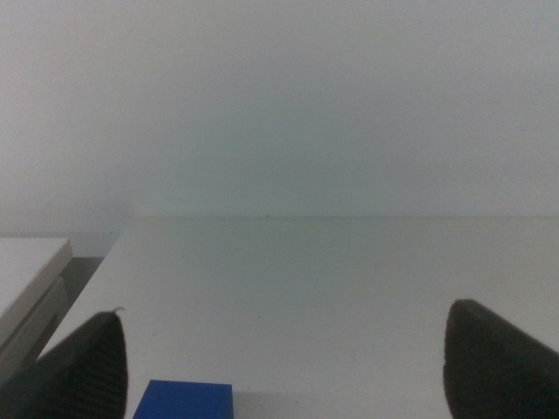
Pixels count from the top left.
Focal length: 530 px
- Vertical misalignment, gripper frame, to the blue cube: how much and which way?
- 14.2 cm down
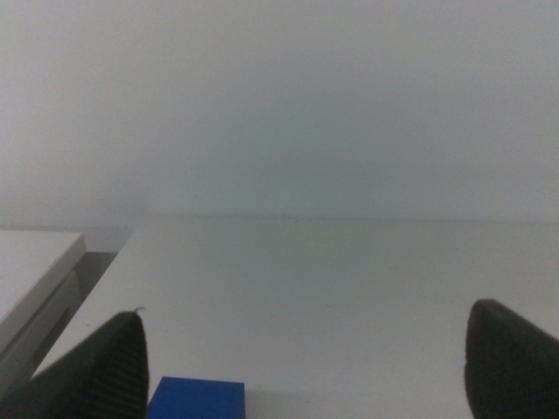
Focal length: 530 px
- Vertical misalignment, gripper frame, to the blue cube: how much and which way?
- 14.1 cm down
